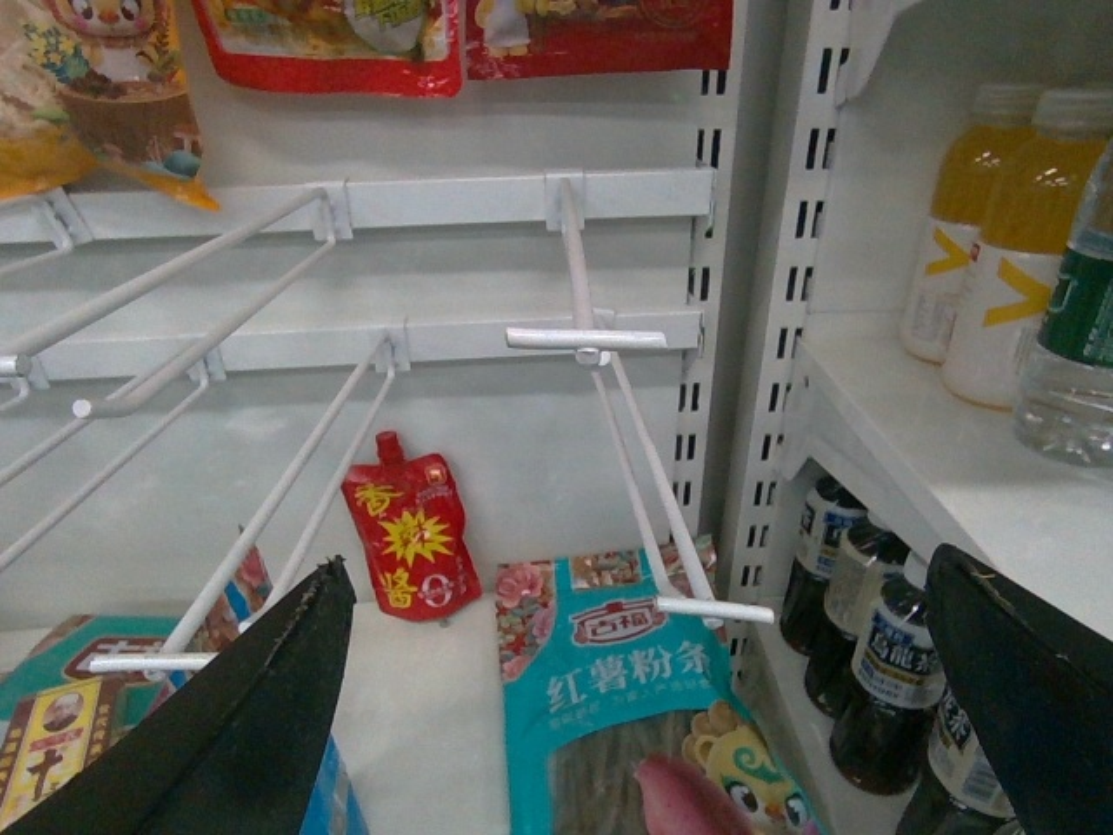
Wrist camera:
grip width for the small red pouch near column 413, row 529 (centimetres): 9.0
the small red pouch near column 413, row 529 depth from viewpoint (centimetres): 59.1
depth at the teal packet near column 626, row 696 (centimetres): 48.9
